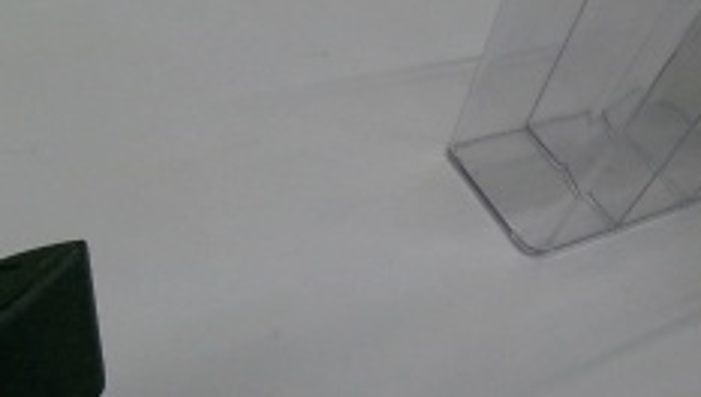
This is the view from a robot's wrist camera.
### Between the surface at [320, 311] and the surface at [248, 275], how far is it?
Approx. 0.025 m

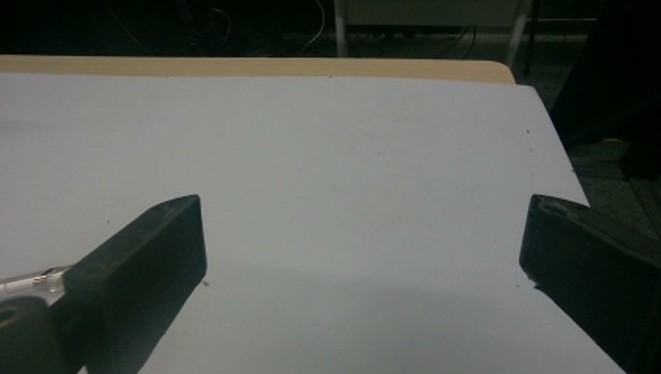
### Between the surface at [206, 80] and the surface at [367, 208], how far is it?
Approx. 0.260 m

